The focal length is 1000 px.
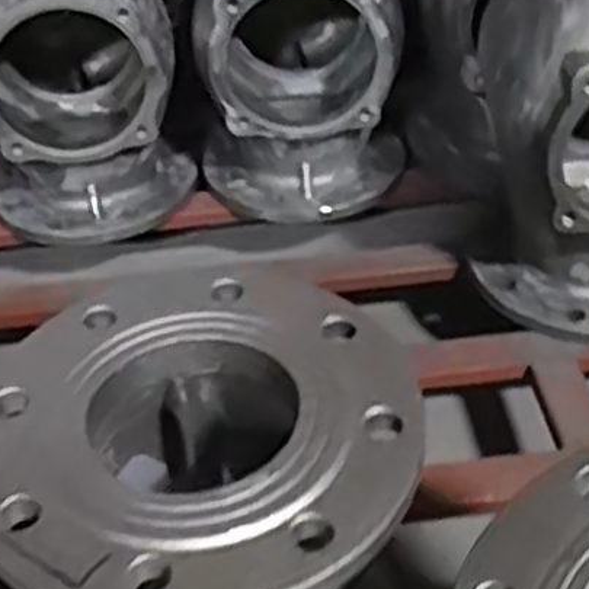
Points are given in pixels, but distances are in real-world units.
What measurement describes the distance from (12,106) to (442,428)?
0.53 m

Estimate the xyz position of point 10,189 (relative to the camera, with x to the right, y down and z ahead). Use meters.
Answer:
(-0.302, -0.111, 1.067)

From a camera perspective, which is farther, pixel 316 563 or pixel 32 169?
pixel 32 169

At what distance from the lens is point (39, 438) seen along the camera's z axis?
467 millimetres

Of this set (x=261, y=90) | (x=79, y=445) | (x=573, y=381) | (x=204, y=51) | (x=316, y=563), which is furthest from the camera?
(x=261, y=90)

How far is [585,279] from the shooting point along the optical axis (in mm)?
862

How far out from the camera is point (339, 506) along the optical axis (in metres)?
0.43

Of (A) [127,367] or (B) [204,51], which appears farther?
(B) [204,51]

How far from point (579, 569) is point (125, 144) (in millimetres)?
664

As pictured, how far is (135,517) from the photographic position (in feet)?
1.39

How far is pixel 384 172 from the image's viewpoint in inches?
41.03

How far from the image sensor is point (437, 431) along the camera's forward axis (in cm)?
92.7

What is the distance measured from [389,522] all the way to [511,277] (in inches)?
20.17

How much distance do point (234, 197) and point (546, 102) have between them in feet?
1.29

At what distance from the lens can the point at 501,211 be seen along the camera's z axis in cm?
97.0

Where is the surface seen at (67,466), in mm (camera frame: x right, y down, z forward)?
(-106, 80, 468)

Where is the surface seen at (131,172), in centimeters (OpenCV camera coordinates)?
(-16.6, -12.4, 101.9)

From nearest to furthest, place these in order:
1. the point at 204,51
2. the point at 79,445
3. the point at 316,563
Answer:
1. the point at 316,563
2. the point at 79,445
3. the point at 204,51

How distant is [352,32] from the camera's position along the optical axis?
1020mm

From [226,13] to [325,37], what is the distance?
0.772 feet

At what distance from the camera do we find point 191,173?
3.511 feet

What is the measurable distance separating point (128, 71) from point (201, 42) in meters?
0.12

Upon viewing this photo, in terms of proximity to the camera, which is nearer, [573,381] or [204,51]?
[573,381]
